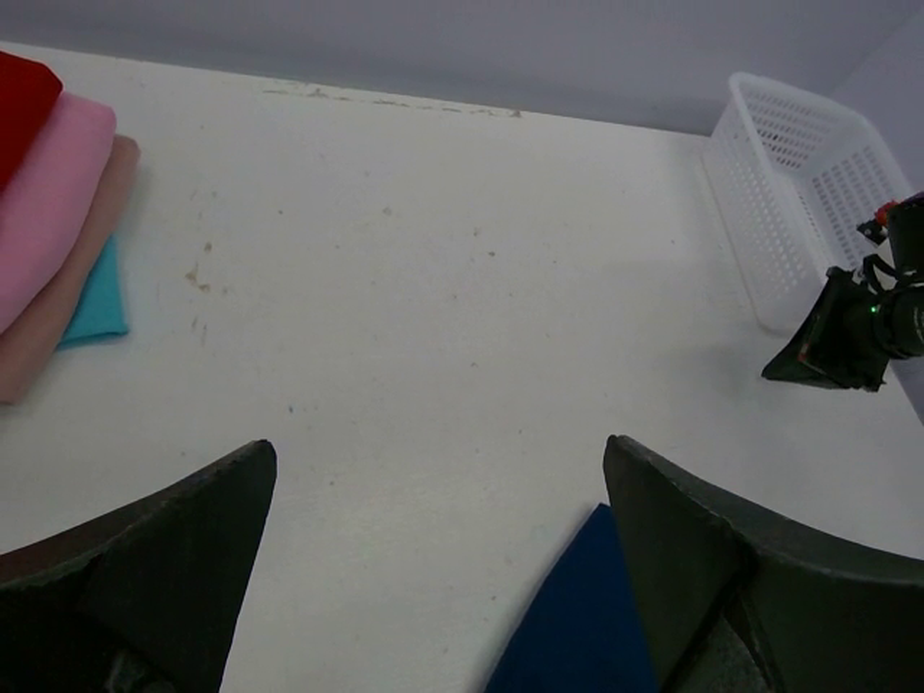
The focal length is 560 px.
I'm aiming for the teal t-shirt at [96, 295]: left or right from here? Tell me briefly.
To bring the tool in line with the teal t-shirt at [96, 295], nudge it left.
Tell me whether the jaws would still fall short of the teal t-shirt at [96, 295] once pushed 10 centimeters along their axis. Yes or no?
Yes.
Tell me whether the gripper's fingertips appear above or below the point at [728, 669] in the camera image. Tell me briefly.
The gripper's fingertips appear above the point at [728, 669] in the camera image.
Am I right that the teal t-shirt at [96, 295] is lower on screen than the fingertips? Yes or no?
No.
